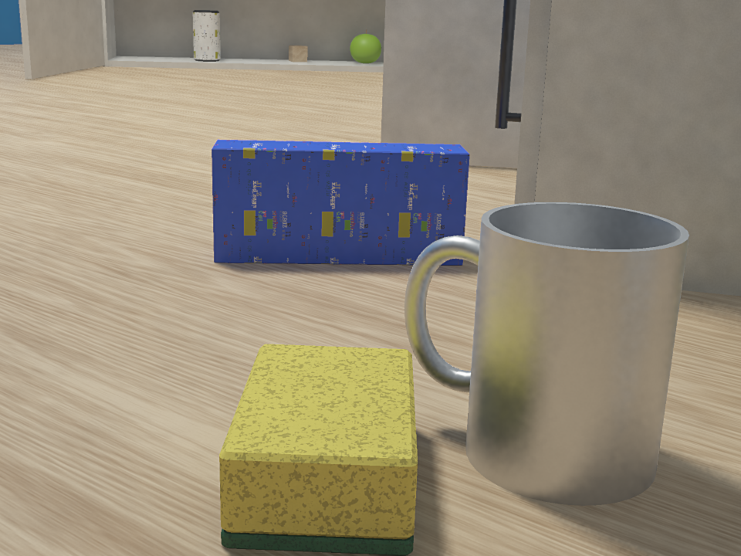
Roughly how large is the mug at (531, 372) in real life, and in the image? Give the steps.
True size: about 12.7 cm
Edges: (515, 493), (555, 202)
Size in the image = sqrt((555 - 515)^2 + (493 - 202)^2) = 294 px
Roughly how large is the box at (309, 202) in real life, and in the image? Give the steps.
True size: about 18.1 cm
Edges: (212, 201), (466, 204)
Size in the image = sqrt((466 - 212)^2 + (204 - 201)^2) = 254 px
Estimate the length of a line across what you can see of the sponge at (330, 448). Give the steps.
True size: about 6.7 cm
Edges: (223, 445), (416, 452)
Size in the image = sqrt((416 - 223)^2 + (452 - 445)^2) = 193 px
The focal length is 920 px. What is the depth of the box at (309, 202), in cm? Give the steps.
Distance = focal length * true size / size in the image = 920 * 18.1 / 254 = 65.6 cm
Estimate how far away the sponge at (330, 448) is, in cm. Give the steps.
Distance = focal length * true size / size in the image = 920 * 6.7 / 193 = 31.9 cm
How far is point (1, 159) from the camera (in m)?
1.020
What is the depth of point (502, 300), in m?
0.353
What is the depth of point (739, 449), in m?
0.409
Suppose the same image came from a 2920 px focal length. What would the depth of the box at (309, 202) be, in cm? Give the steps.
Distance = focal length * true size / size in the image = 2920 * 18.1 / 254 = 208.1 cm
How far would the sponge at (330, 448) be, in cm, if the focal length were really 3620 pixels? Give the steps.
Distance = focal length * true size / size in the image = 3620 * 6.7 / 193 = 125.7 cm
